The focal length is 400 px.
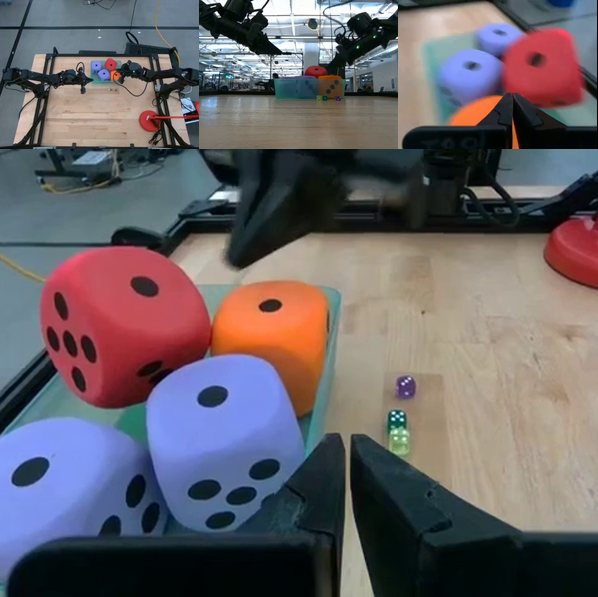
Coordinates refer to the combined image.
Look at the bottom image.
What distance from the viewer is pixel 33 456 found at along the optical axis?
0.664 feet

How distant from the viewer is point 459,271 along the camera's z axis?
454mm

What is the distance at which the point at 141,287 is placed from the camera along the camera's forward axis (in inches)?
9.79

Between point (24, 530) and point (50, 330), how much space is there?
13.8cm

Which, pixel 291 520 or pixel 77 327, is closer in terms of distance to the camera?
pixel 291 520

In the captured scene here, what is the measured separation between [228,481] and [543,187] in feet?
2.02

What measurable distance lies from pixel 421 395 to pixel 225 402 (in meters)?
0.17

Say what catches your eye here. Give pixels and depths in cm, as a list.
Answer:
- red die (125, 323): 22.9 cm

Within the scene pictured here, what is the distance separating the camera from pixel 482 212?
1.678ft

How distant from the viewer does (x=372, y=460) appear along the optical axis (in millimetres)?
87

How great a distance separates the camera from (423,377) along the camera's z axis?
13.17 inches

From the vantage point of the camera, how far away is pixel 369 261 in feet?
1.60

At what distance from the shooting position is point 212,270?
0.51 meters

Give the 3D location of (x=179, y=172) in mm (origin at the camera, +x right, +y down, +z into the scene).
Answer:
(-1059, -1784, 3619)

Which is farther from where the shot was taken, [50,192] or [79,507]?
[50,192]

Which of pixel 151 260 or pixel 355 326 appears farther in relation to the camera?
pixel 355 326

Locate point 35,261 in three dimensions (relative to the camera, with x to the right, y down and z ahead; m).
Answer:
(-1.648, -0.698, 2.545)

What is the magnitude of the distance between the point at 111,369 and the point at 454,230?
463 millimetres
